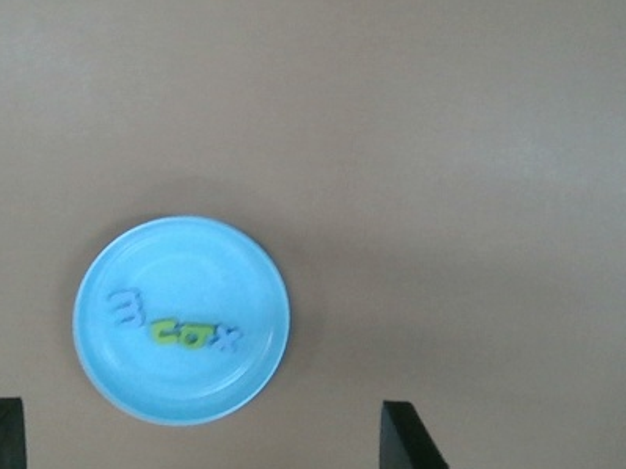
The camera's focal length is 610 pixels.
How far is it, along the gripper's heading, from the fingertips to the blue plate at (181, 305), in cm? 42 cm
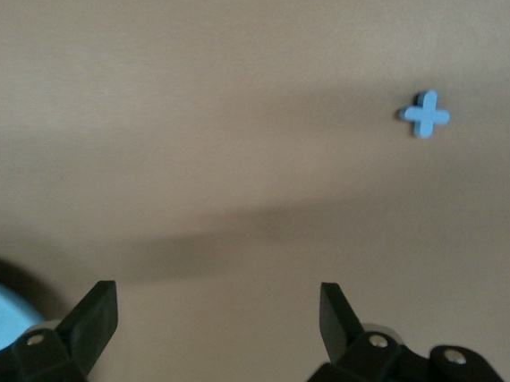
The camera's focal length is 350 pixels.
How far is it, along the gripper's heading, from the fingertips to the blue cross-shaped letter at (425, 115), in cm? 7 cm
